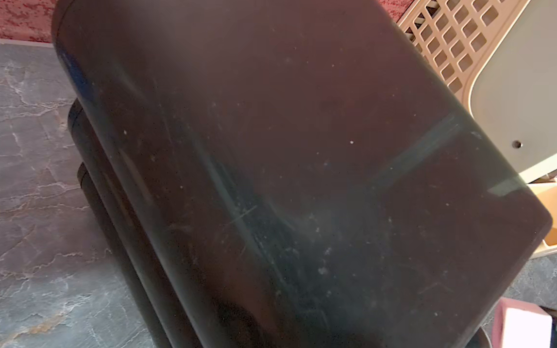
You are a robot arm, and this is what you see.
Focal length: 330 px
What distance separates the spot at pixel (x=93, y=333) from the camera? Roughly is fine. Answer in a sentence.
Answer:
Its depth is about 22 centimeters.
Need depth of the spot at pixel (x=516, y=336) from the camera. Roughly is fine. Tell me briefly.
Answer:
Around 19 centimeters.
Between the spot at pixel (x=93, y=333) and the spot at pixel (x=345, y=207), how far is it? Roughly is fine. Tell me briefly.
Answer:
Approximately 21 centimeters.
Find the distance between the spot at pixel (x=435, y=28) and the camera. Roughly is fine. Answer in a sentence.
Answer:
Its depth is about 44 centimeters.
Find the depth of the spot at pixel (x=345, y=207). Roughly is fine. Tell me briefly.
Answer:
13 centimeters.
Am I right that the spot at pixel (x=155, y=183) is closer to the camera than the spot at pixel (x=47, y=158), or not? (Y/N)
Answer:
Y
